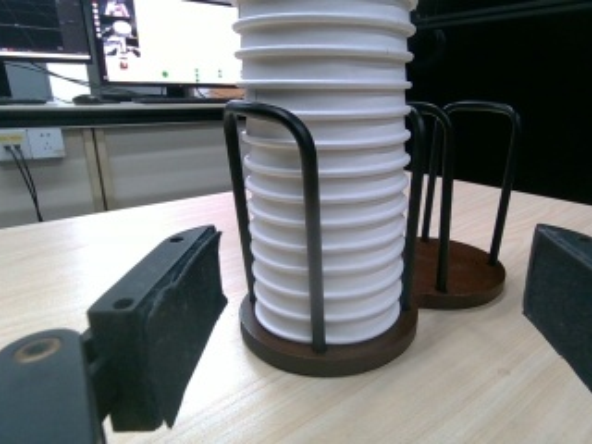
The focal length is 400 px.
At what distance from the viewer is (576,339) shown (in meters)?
0.075

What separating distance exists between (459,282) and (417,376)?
9.6 centimetres

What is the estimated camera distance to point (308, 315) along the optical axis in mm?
205

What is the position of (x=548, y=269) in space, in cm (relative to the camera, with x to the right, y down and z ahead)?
(5.6, 1.1, 8.4)

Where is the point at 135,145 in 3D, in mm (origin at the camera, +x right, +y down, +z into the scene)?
(-564, -273, 1483)

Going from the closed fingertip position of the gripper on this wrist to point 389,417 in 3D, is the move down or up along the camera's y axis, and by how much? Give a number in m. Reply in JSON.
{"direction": "down", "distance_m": 0.080}

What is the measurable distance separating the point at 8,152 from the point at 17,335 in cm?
124.3

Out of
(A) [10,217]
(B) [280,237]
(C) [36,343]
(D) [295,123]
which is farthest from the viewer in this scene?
(A) [10,217]

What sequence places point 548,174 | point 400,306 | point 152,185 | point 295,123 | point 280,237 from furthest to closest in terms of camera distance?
1. point 152,185
2. point 548,174
3. point 400,306
4. point 280,237
5. point 295,123

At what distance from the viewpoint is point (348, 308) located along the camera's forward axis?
20.2cm

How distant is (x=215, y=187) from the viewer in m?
1.673

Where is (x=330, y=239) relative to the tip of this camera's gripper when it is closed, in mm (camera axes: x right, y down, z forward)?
(-4, 1, 78)

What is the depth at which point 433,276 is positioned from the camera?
0.282 meters

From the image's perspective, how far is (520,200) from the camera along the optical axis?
19.67 inches

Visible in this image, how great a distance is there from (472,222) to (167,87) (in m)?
1.665

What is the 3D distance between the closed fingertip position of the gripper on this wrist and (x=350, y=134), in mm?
78

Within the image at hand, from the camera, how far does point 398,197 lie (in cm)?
20.2

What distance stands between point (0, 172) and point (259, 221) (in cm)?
137.3

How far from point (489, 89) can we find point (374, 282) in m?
1.057

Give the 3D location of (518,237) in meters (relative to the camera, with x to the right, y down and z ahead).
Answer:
(0.222, 0.016, 0.380)

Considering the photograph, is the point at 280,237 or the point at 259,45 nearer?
the point at 259,45

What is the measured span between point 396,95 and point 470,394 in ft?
0.482

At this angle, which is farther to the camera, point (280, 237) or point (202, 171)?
point (202, 171)

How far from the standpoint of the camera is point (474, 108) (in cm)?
29.3

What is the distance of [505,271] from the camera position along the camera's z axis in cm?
28.7

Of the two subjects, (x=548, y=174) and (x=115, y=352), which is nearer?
(x=115, y=352)

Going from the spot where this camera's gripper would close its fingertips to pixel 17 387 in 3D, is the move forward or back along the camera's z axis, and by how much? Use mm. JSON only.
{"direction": "back", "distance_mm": 54}
